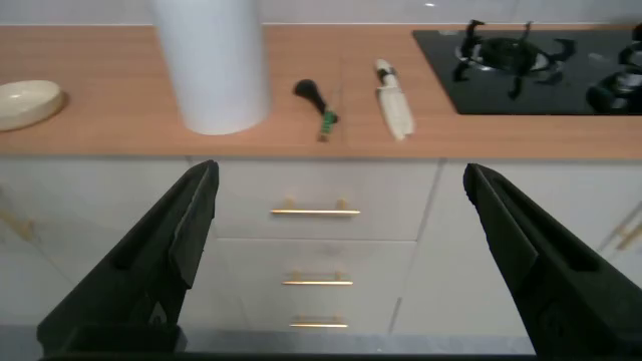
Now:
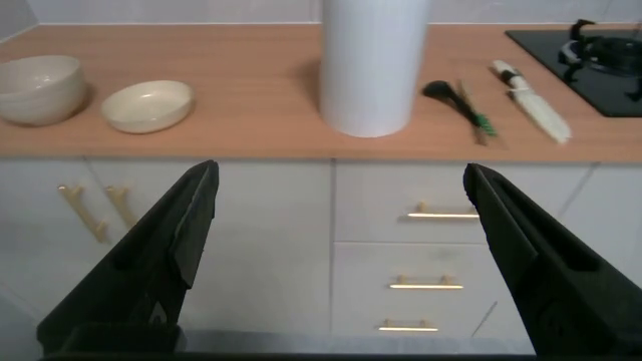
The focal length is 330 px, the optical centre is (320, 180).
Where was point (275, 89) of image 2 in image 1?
[152, 89]
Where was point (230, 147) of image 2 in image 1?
[74, 145]
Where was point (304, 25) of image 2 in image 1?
hidden
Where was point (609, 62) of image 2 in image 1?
[492, 62]
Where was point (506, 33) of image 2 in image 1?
[412, 33]
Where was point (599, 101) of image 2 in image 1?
[461, 99]
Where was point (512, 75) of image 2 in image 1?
[385, 74]
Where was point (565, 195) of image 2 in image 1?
[424, 190]
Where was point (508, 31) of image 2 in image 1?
[414, 31]
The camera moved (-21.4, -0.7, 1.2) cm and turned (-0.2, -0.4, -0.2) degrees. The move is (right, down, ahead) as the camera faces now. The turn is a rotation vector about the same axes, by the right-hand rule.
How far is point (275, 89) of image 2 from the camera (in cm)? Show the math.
In image 1: (152, 89)
Lens distortion: small
Without the rotation = (152, 89) rotated by (0.2, 0.4, 0.2) degrees = (155, 88)
Disparity in x = 155 - 275 = -120 px
Pixels from centre = 155 - 320 = -165 px
Depth = (focal length × move right - pixels from centre × move ahead) / disparity = (330 × (-21.4) - (-165) × 1.2) / (-120) = (-7062 - (-198)) / (-120) = -6864 / (-120) = 57.2 cm
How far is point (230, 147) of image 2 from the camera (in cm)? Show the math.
In image 1: (74, 145)
Lens distortion: small
Without the rotation = (74, 145) rotated by (0.2, 0.4, 0.2) degrees = (78, 143)
Disparity in x = 78 - 230 = -152 px
Pixels from centre = 78 - 320 = -242 px
Depth = (focal length × move right - pixels from centre × move ahead) / disparity = (330 × (-21.4) - (-242) × 1.2) / (-152) = (-7062 - (-290.4)) / (-152) = -6771.6 / (-152) = 44.6 cm
